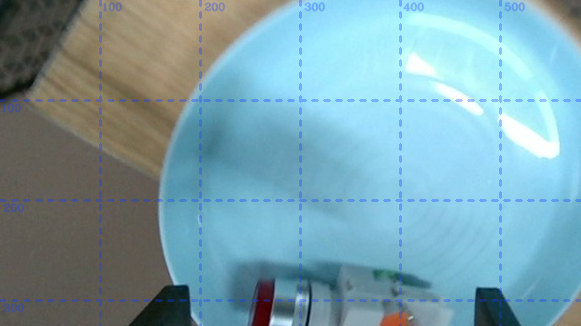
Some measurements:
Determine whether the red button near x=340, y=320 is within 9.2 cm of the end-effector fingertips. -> Yes
